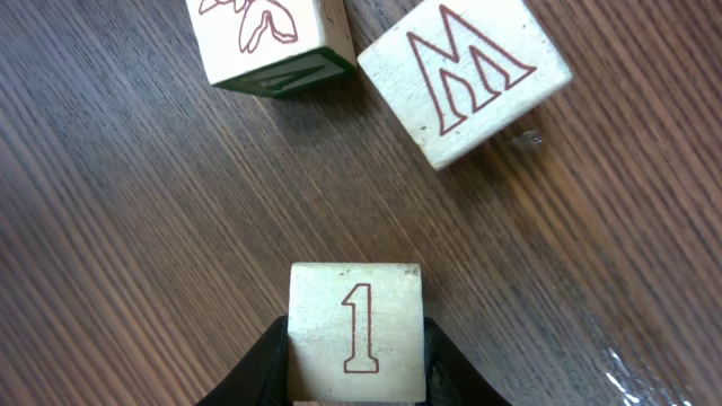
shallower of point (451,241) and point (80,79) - Point (451,241)
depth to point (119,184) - 5 inches
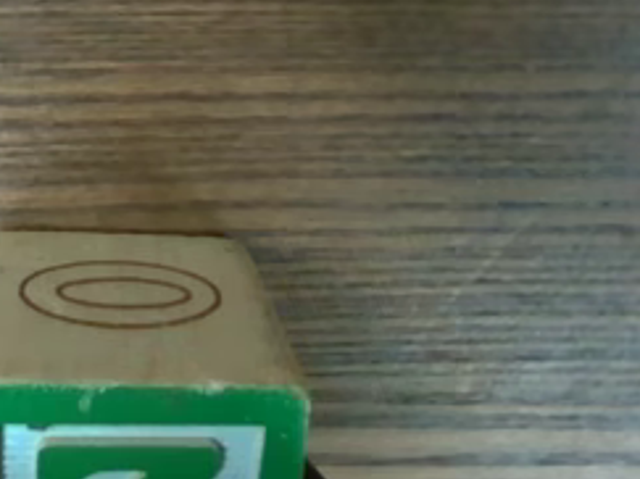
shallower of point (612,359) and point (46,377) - Point (46,377)
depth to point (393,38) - 4 inches
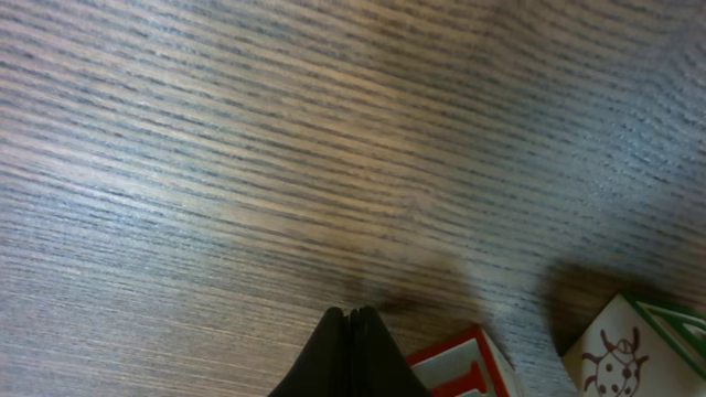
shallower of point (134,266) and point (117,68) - Point (117,68)
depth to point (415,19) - 3 inches
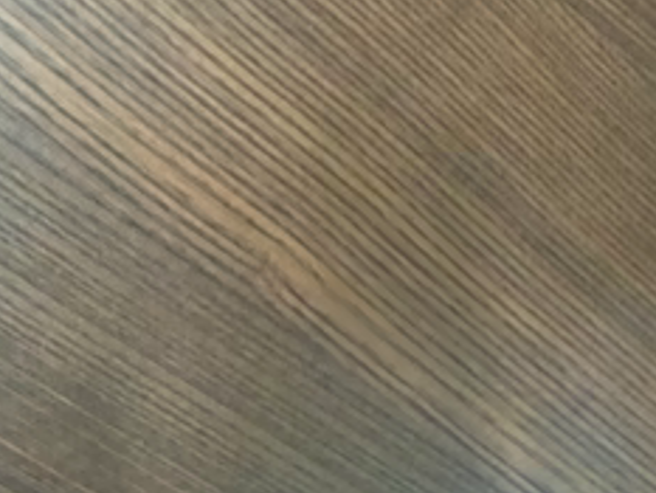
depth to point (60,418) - 8 inches
